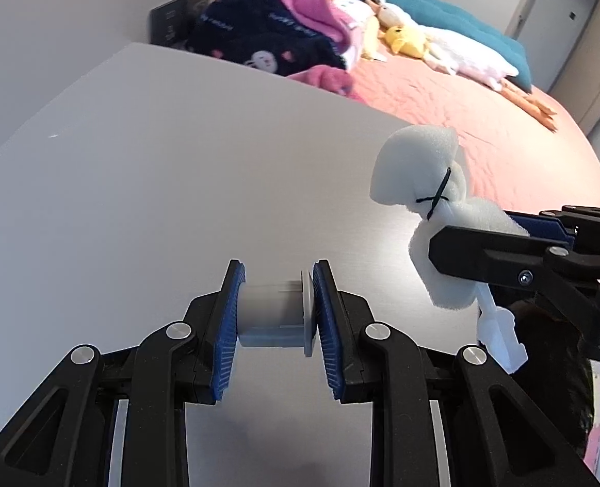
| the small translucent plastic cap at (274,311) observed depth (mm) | 103 |
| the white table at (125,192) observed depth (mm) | 225 |
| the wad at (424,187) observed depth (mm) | 112 |
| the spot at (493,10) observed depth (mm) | 1783 |
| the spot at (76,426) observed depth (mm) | 45 |
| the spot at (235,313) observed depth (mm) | 101 |
